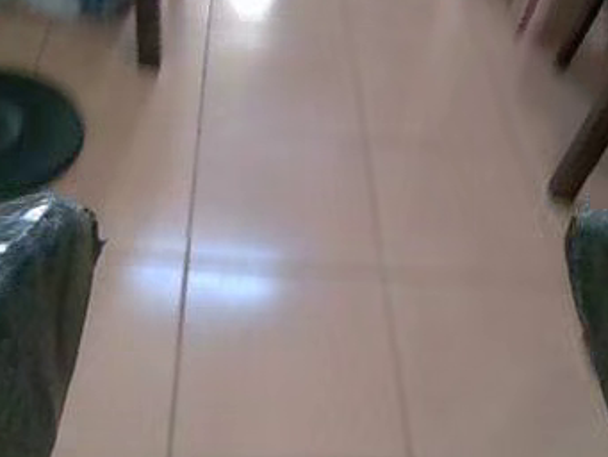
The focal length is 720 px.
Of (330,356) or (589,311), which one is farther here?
(330,356)

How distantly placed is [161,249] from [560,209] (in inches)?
25.68

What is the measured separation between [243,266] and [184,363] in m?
0.165

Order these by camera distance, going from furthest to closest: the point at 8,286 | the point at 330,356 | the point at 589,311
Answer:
the point at 330,356, the point at 589,311, the point at 8,286

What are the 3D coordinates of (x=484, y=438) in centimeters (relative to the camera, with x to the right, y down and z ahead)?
(22.1, 25.7, 89.9)

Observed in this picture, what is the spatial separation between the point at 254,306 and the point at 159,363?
0.145 meters

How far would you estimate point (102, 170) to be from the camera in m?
1.066

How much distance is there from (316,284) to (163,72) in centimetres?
49.9

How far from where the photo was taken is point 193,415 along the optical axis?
859 millimetres

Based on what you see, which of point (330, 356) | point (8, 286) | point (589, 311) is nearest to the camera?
point (8, 286)

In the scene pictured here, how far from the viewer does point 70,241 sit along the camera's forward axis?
0.092 m

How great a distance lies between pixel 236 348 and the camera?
3.014 ft

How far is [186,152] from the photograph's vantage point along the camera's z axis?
3.680ft

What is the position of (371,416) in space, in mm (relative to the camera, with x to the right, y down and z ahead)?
(82, 228, 892)

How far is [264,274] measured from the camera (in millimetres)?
996

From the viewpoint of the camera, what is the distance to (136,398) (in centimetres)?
86.0

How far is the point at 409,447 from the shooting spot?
2.875ft

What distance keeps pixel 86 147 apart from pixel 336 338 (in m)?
0.477

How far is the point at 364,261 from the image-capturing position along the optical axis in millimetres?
1041

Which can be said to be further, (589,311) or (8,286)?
(589,311)

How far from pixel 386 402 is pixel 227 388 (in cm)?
19.7

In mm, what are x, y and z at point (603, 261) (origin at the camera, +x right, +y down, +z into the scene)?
(38, 4, 93)
